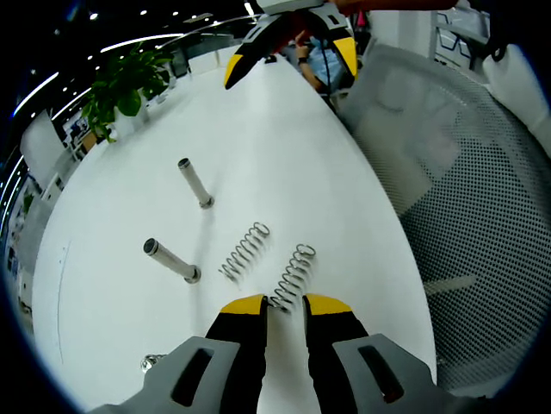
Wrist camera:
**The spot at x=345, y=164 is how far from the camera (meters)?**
about 0.203 meters

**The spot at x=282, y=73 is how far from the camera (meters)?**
about 0.532 meters

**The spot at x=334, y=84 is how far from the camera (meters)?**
about 0.759 meters

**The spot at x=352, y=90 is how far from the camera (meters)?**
about 0.249 meters

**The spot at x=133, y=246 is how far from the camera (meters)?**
about 0.162 meters

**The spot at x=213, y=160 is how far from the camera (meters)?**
about 0.233 meters

